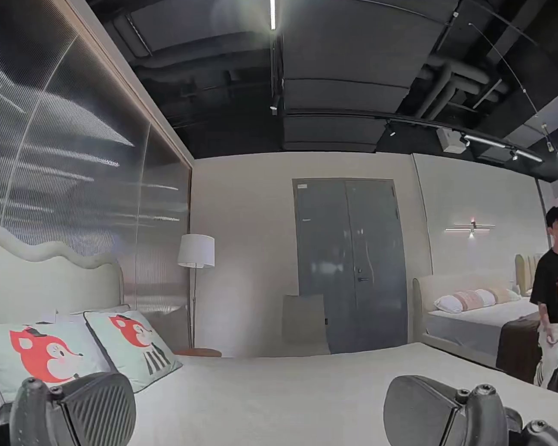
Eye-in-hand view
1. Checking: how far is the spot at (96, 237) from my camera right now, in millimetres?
About 1266 mm.
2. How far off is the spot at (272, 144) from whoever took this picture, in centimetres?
About 340.8 cm.
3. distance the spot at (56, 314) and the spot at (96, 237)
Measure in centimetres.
About 66.5 cm.
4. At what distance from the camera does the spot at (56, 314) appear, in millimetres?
About 705 mm.
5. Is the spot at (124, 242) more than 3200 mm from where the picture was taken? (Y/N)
N.
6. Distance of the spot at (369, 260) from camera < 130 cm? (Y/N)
N.
